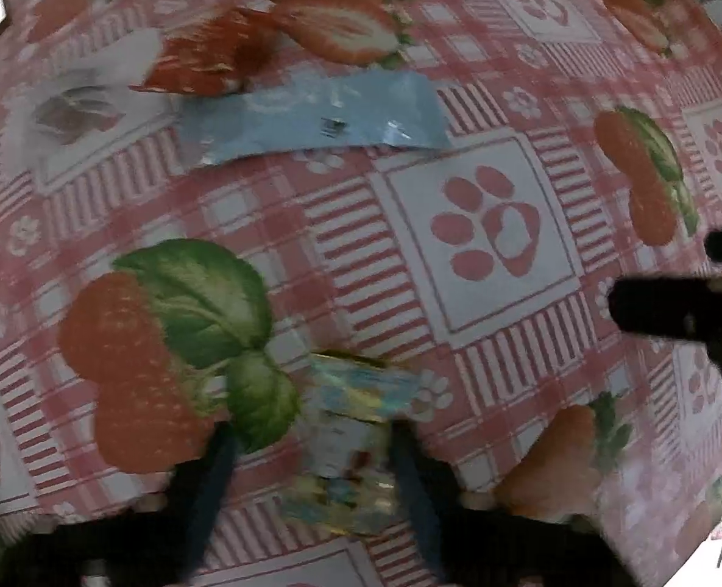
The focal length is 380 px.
Can you measure pixel (544,85) to pixel (46,192) (mm)? No need to be exact. Roughly 242 millimetres
Please tell me the depth of pixel (325,306) as seen from the camera. Use mm. No need to be exact. Roughly 128 millimetres
Camera distance of pixel (94,164) (mm)? No need to be exact. Roughly 122 millimetres
